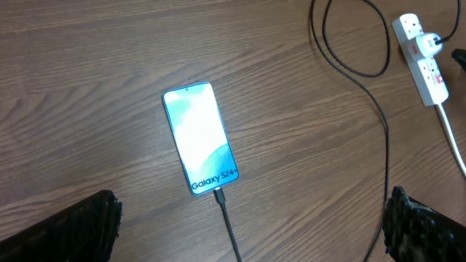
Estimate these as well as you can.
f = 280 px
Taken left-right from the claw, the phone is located 0.09 m left.
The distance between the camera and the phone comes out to 0.42 m.
